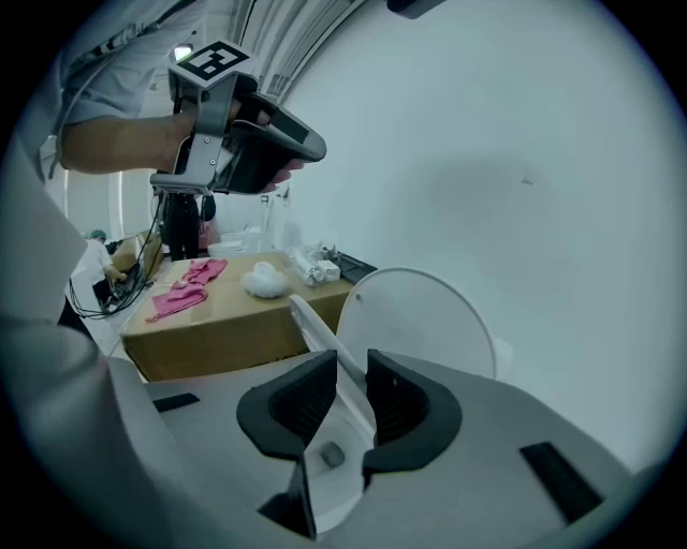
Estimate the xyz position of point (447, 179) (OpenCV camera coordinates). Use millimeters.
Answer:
(261, -252, 359)

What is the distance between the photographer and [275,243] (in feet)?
6.135

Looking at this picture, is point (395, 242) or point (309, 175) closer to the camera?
point (395, 242)

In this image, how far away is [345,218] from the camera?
736 mm

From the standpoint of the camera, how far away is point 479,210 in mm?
312

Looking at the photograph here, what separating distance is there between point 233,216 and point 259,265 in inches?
112.74

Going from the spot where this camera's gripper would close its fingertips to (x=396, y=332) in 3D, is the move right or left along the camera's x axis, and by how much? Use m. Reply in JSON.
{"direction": "right", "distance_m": 0.096}

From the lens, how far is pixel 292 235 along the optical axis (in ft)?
4.463

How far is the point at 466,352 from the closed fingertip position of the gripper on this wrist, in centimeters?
19.6

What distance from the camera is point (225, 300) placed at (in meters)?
0.391

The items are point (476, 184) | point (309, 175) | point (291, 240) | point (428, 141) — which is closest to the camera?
point (476, 184)

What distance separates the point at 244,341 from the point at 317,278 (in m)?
0.304

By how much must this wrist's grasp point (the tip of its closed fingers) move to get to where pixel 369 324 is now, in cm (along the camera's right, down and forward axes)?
(5.2, 5.7, 23.5)

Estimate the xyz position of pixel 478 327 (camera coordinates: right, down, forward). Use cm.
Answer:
(17.1, 7.1, 17.6)

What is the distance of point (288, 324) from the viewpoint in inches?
16.96

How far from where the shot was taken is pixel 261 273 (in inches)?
18.03

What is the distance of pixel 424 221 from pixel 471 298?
0.813 ft

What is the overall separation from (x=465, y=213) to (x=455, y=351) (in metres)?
0.327

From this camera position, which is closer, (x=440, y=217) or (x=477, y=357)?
(x=477, y=357)

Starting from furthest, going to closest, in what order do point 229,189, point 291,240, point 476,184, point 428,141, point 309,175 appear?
point 291,240 → point 309,175 → point 428,141 → point 476,184 → point 229,189

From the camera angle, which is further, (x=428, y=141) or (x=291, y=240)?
(x=291, y=240)

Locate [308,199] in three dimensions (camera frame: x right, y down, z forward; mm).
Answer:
(-278, -509, 1041)

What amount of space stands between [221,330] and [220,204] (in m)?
3.156

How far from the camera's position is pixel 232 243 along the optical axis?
5.804ft

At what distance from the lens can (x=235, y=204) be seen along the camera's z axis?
2.410m

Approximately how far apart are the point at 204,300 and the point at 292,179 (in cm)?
130.0

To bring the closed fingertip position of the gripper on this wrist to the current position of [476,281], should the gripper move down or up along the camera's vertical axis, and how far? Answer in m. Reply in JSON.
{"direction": "up", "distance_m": 0.034}
